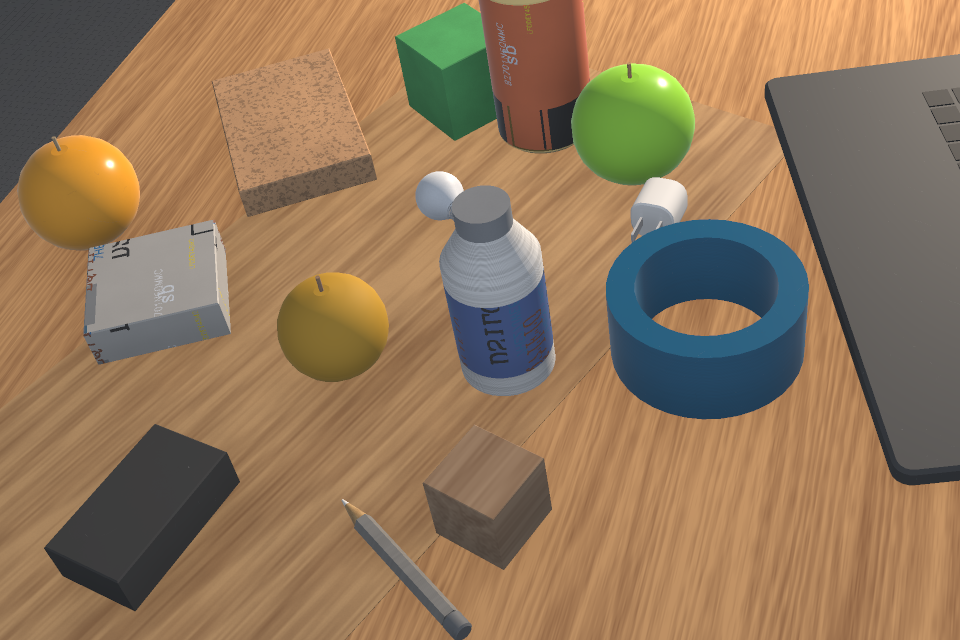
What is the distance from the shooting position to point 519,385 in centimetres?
68.0

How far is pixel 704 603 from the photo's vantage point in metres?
0.577

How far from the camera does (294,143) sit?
845 millimetres

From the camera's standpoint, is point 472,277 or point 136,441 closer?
point 472,277

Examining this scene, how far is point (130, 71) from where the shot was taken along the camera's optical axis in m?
0.985

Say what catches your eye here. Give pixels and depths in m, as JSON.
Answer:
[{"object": "charger", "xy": [657, 206], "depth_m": 0.739}, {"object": "box", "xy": [291, 132], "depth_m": 0.854}]

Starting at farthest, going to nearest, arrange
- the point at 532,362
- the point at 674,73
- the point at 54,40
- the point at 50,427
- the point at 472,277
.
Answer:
the point at 54,40 > the point at 674,73 > the point at 50,427 > the point at 532,362 > the point at 472,277

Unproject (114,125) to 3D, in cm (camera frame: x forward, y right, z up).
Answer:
(93.3, -27.8, 14.8)

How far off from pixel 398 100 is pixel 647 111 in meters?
0.228

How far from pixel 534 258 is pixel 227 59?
44.8 centimetres

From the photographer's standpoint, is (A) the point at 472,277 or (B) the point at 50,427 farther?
(B) the point at 50,427

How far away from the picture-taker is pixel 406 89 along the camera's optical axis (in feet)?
2.904

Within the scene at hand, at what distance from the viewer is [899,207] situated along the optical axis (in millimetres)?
733

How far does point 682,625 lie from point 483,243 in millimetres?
209

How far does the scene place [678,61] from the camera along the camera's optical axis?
35.09 inches

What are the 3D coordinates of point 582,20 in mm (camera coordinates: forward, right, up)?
(784, 65, 191)

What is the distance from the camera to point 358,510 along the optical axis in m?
0.632

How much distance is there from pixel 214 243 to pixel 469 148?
19.2 cm
